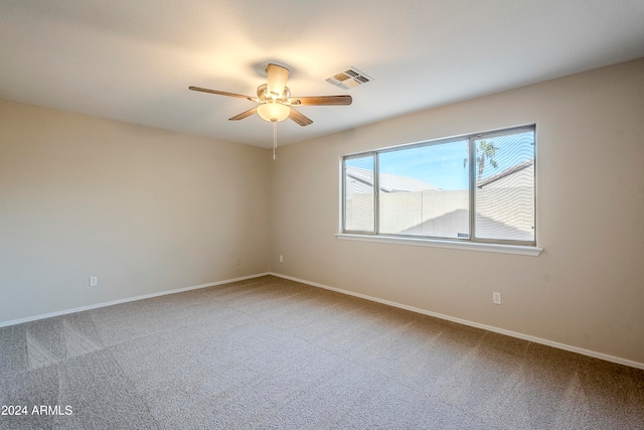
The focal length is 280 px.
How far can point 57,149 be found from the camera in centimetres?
347

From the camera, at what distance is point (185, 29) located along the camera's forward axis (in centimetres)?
194

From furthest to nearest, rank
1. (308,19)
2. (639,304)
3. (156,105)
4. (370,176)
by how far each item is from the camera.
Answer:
(370,176) > (156,105) > (639,304) > (308,19)

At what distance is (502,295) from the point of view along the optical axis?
2.96 m

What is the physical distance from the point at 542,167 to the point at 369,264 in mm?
2337

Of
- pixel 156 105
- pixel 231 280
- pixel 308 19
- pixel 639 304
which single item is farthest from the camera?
pixel 231 280

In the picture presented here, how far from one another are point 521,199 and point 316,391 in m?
2.72

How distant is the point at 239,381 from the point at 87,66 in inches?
117

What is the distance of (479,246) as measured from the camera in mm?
3107

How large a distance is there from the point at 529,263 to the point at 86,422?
3.77 m

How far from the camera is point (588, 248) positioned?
2.51m

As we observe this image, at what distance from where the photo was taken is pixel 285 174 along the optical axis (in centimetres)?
543

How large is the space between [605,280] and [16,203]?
610 centimetres

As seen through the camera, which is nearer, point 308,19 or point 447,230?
point 308,19

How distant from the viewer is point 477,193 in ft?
10.6

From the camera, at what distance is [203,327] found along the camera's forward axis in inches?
124

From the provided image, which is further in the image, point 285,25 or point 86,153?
point 86,153

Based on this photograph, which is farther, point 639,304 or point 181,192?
point 181,192

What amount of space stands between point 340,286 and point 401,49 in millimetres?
3396

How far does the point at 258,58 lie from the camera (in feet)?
7.54

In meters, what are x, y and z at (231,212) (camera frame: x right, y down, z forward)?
(-1.67, -0.04, 5.18)

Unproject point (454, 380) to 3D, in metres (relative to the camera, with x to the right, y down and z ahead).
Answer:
(1.03, 1.28, 2.17)

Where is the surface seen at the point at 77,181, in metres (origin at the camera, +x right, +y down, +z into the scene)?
(-3.15, -0.43, 3.61)
